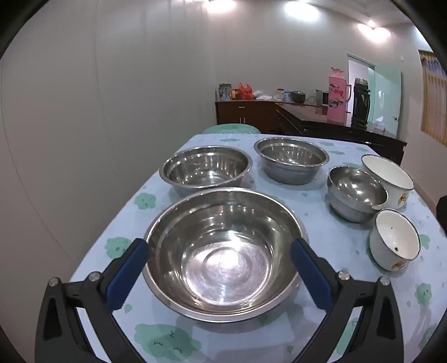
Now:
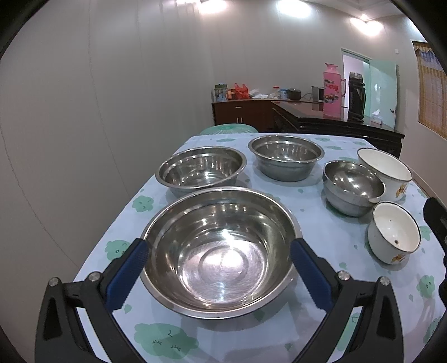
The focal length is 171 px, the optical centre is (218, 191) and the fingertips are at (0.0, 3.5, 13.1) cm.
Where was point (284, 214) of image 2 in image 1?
[291, 218]
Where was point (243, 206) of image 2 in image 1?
[251, 208]
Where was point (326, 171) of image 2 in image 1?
[331, 176]
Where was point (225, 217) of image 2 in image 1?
[232, 218]
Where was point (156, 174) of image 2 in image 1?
[160, 171]
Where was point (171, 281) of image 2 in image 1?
[173, 281]
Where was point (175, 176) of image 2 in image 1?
[179, 174]
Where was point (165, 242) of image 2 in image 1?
[169, 241]
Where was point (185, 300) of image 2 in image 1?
[188, 301]
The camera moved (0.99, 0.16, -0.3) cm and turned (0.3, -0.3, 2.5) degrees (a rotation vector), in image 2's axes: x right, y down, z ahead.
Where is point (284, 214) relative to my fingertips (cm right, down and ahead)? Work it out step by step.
Same point in image 1: (291, 218)
Lens distortion: small
Without the rotation = (291, 218) rotated by (-0.3, 0.3, -2.5) degrees = (293, 216)
Parallax in x = 293 − 284 = 9 px, too small to triangulate
Depth by eye ≈ 18.8 cm
Right of the camera ≈ 7.8 cm
Down from the camera ≈ 2.8 cm
From the fingertips = (right, down, depth) − fingertips = (7.8, 2.8, 18.8) − (0.0, 3.5, 13.1) = (7.8, -0.7, 5.7) cm
Between the fingers? no
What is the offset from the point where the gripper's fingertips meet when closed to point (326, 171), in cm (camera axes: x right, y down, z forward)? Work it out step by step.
Same point in image 1: (331, 176)
Lens distortion: too large to triangulate
Depth by eye ≈ 26.2 cm
Right of the camera ≈ 19.4 cm
Down from the camera ≈ -3.6 cm
From the fingertips = (right, down, depth) − fingertips = (19.4, -3.6, 26.2) − (0.0, 3.5, 13.1) = (19.4, -7.1, 13.1) cm
Between the fingers? no
